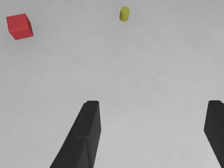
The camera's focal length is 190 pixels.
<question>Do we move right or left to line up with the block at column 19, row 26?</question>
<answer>Left</answer>
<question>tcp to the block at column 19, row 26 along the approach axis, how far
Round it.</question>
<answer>Approx. 20 cm</answer>
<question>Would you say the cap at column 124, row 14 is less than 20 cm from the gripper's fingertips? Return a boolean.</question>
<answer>False</answer>
